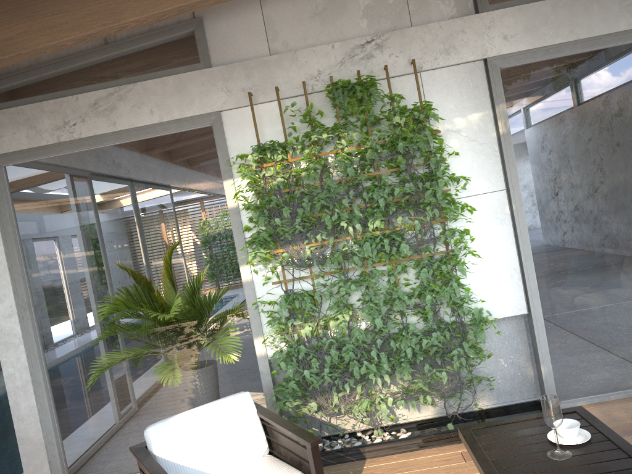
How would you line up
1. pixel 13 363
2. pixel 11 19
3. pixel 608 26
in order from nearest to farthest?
pixel 11 19 → pixel 608 26 → pixel 13 363

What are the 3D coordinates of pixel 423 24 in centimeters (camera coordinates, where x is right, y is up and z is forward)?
(79, 156, 402)

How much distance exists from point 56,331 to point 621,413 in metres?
4.20

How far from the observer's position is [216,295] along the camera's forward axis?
418 centimetres

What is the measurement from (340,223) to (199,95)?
1431mm

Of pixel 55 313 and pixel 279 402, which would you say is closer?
pixel 279 402

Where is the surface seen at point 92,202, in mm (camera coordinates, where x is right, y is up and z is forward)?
(-1704, 266, 4181)

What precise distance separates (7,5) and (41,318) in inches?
88.2

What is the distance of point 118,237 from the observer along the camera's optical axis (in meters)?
4.19

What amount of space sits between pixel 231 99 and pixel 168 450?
2.44m

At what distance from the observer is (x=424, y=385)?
3.97 m

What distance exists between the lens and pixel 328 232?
3.96m

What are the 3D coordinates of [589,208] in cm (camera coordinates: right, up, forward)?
(202, 21, 405)

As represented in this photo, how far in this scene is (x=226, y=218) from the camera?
13.6 ft

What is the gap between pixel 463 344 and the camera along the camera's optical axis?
392cm

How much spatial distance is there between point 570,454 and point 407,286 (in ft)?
5.28

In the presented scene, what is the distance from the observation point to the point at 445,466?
3.55 meters

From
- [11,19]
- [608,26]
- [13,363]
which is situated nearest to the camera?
[11,19]

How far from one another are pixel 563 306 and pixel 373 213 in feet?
5.25

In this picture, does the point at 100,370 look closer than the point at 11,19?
No

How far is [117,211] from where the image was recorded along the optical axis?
13.7ft

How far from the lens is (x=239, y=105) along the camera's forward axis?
13.3 feet

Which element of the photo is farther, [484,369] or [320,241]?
[484,369]
